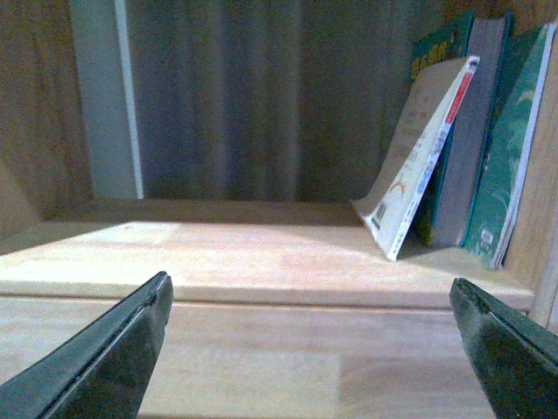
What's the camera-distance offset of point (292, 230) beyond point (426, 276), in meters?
Something like 0.132 m.
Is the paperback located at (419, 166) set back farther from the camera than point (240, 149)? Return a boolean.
false
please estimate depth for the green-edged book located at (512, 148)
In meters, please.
0.328 m, roughly.
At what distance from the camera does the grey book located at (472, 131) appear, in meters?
It's about 0.369 m away.
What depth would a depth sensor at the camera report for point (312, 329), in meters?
0.323 m or so.
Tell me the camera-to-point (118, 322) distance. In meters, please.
Depth: 0.076 m.
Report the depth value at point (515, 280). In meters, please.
It's roughly 0.328 m from the lens.
